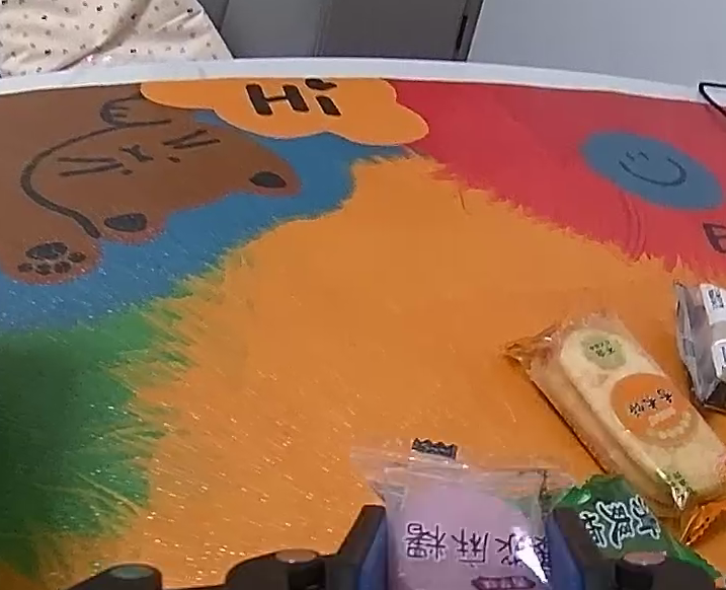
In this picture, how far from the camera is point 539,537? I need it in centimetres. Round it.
Point 539,537 sits about 14cm away.
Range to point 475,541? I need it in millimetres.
Roughly 135mm.
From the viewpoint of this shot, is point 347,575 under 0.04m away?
no
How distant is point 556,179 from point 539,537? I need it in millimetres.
My estimate is 309mm.
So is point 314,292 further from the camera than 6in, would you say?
yes
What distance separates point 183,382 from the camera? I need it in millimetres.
262mm or so.
